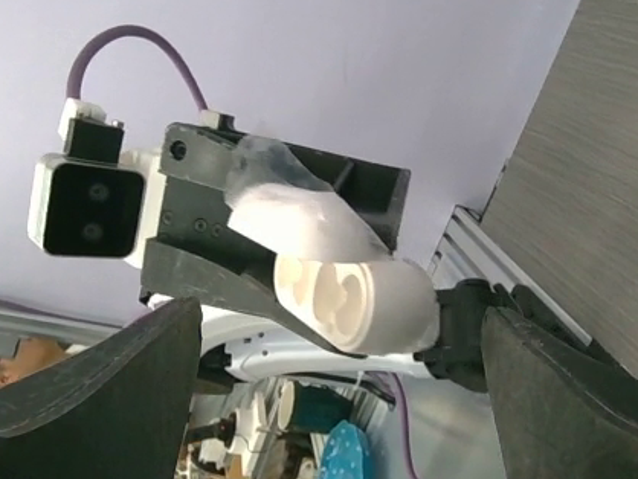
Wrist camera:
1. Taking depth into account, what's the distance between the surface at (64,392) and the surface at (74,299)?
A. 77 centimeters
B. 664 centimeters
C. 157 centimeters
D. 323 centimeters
A.
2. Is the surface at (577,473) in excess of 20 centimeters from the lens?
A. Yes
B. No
B.
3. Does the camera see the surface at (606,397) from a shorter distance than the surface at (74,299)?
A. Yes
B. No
A.
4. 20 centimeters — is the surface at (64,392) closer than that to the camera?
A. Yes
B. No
A.
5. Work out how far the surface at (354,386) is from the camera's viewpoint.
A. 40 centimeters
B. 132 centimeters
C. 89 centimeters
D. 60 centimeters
C.
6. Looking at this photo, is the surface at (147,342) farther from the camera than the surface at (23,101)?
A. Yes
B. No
B.
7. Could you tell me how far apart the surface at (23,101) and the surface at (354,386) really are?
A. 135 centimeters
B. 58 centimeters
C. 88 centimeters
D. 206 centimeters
B.
